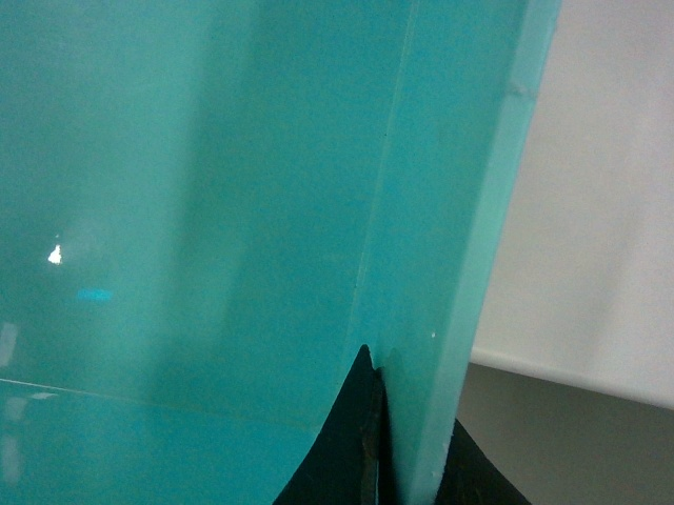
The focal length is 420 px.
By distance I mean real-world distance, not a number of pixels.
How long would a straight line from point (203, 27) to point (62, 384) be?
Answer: Looks like 0.145 metres.
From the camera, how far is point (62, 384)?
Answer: Around 0.164 metres.
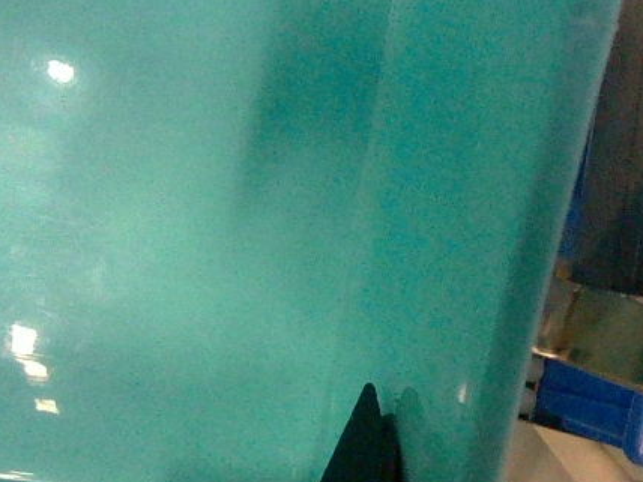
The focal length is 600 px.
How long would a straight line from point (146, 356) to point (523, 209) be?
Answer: Looks like 0.129 metres.
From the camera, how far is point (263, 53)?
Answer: Around 0.159 metres.
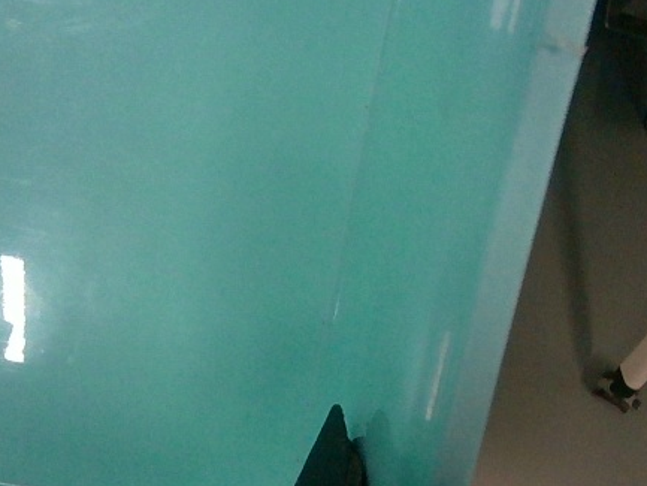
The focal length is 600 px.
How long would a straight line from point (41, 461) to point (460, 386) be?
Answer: Looks like 0.148 metres.
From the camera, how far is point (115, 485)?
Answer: Around 0.169 metres.
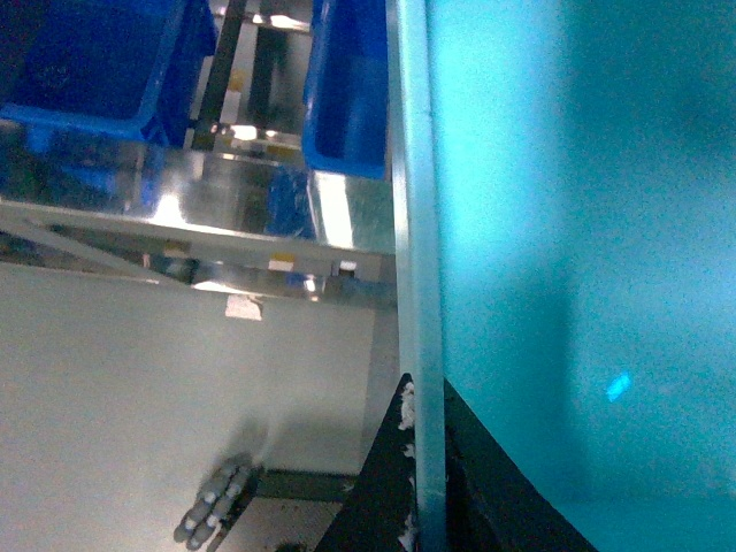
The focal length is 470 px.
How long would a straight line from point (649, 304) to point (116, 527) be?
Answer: Looks like 0.929 metres.
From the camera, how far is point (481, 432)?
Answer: Around 0.078 metres.
